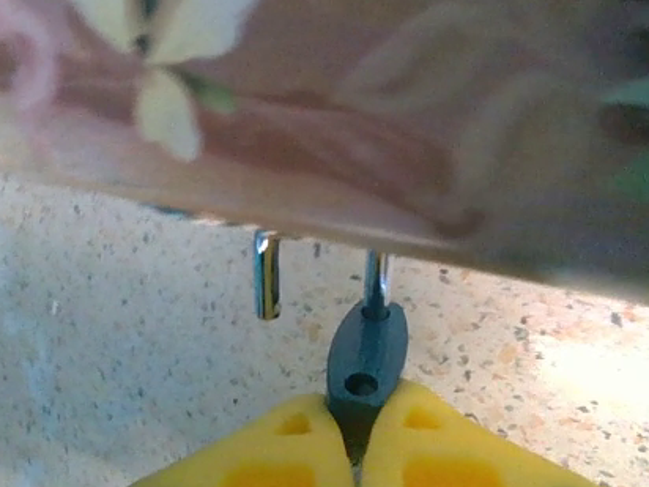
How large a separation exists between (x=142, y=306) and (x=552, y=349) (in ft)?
0.441

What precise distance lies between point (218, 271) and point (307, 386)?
43mm

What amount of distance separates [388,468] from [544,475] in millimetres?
17

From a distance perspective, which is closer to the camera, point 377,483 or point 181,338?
point 377,483

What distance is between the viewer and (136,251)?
0.204m

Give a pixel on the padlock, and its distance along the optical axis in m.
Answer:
[366, 358], 0.092 m

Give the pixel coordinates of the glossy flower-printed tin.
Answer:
(314, 49)

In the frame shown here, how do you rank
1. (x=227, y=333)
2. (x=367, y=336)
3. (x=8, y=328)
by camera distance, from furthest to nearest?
1. (x=8, y=328)
2. (x=227, y=333)
3. (x=367, y=336)

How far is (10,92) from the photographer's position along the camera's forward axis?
71mm

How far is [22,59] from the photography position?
6.8cm

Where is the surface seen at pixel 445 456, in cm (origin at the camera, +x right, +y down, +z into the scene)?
(1.4, 2.5, 7.3)

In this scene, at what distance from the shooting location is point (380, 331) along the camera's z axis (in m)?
0.096

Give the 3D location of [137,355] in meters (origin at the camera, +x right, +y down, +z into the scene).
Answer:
(-0.065, 0.039, 0.221)

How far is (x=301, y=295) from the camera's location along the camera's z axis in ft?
0.559

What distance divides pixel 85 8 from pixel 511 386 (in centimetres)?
12.1

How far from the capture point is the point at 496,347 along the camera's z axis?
0.143m

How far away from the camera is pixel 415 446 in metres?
0.075

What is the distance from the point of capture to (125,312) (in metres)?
0.217

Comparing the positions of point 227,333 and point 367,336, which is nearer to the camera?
point 367,336
